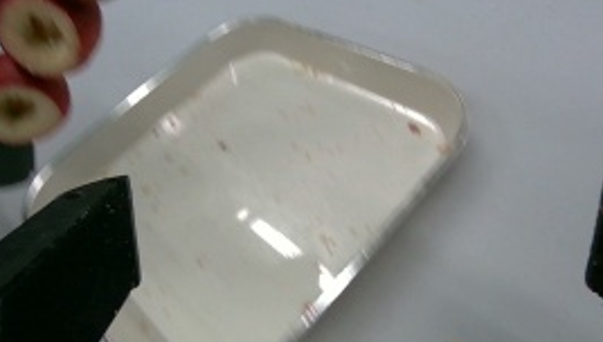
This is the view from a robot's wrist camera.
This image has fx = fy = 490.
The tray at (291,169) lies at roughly 20cm from the camera.
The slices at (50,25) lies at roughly 14cm from the camera.
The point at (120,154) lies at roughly 24cm from the camera.
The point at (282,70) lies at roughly 25cm from the camera.
